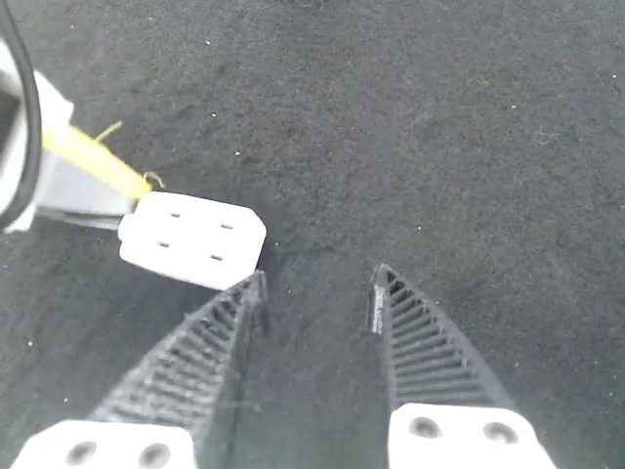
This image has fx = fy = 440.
Depth check: which is nearer the camera, the point at (74, 117) or the point at (279, 347)? Reply in plain English.
Comparing the point at (74, 117) with the point at (279, 347), the nearer to the camera is the point at (279, 347).

Which is closer to where the photo was taken from, the point at (81, 46) or the point at (69, 222)? Reply in plain English.
For the point at (81, 46) versus the point at (69, 222), closer to the camera is the point at (69, 222).

Estimate depth: the point at (341, 175). No need to be exact. Reply in plain English.
Measured from the camera, the point at (341, 175) is 19 centimetres away.

please estimate depth for the point at (211, 42)
No need to be exact. Reply in plain English.
From the viewpoint of this photo, the point at (211, 42) is 21 centimetres away.

I want to know how far the point at (464, 282) is from the camera. No need to be exact. Reply in plain English.
The distance between the lens and the point at (464, 282) is 17 centimetres.

What is the Euclidean distance between the point at (464, 282) and the point at (341, 175)? No need to be exact. Reply in plain English.
Measured point to point, the point at (464, 282) and the point at (341, 175) are 7 centimetres apart.

